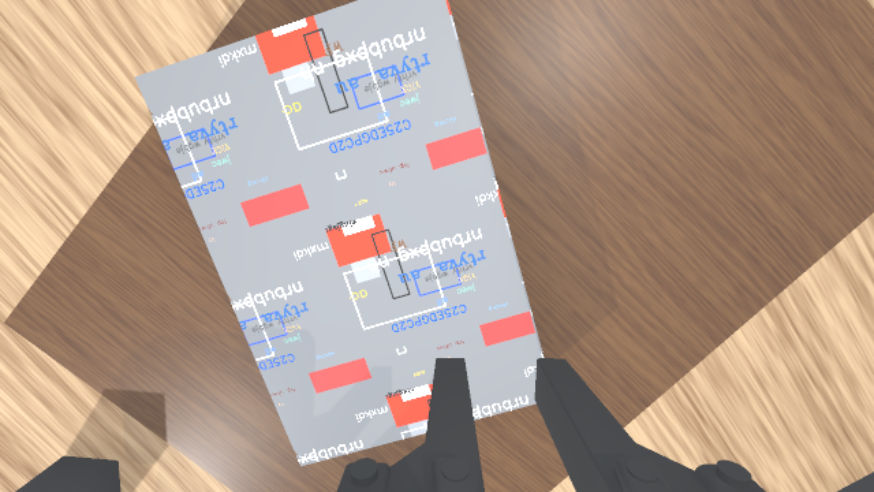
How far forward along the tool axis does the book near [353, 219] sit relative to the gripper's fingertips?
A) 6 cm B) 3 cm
A) 6 cm
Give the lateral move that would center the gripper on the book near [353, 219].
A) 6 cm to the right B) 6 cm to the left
B) 6 cm to the left
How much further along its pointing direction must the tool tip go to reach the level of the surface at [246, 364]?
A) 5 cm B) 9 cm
B) 9 cm
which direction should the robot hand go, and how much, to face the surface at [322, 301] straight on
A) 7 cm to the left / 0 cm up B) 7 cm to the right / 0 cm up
A) 7 cm to the left / 0 cm up
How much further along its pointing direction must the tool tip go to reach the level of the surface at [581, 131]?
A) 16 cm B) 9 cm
B) 9 cm
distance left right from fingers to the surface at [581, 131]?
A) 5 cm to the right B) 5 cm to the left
A) 5 cm to the right
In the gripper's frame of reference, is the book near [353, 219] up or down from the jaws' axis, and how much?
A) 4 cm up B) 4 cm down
A) 4 cm up
